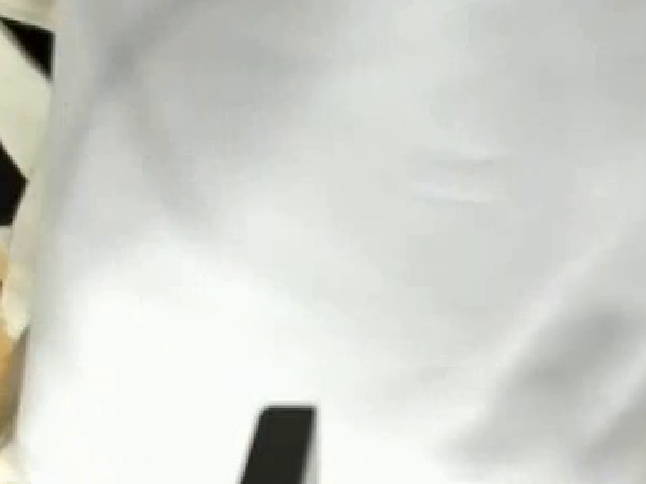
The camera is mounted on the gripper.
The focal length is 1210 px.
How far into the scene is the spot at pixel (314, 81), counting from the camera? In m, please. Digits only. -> 0.271
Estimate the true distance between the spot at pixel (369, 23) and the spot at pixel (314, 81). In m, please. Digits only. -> 0.017
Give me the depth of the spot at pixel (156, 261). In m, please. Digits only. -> 0.281
